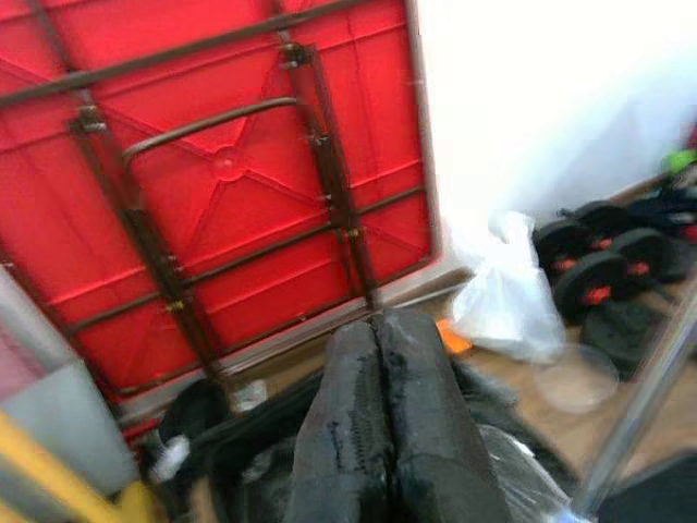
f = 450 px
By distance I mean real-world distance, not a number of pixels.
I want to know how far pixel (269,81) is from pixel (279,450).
66.2 centimeters
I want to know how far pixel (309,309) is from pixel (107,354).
45.0 centimeters
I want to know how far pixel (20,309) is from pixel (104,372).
20.4 centimeters
